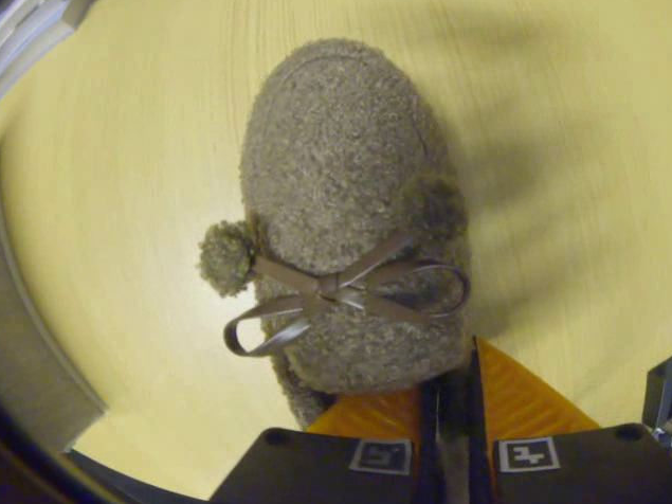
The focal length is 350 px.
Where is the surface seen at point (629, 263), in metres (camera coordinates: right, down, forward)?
(0.177, 0.013, 0.158)

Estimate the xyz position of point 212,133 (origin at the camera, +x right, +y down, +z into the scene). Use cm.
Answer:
(-6.9, -6.5, 16.4)

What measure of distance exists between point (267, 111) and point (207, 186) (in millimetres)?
72

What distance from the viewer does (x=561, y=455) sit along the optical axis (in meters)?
0.052

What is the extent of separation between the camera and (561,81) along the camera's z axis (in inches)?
5.97

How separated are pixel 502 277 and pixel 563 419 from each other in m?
0.104

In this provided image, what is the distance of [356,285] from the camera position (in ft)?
0.305

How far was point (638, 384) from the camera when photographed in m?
0.168

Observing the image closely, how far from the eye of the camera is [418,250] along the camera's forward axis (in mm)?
93

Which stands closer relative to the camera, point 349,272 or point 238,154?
point 349,272

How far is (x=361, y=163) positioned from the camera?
0.097 metres

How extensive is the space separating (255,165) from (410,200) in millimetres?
54

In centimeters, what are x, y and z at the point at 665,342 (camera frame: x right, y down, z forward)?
(23.0, 9.0, 16.2)

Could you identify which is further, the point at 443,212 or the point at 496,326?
the point at 496,326

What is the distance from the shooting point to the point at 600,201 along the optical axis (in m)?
0.156

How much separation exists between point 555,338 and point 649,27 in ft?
1.034

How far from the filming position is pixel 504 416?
3.18 inches

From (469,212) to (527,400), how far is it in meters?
0.109

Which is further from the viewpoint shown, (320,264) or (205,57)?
(205,57)

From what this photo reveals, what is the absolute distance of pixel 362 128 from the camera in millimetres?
98

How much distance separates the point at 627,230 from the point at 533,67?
133 millimetres
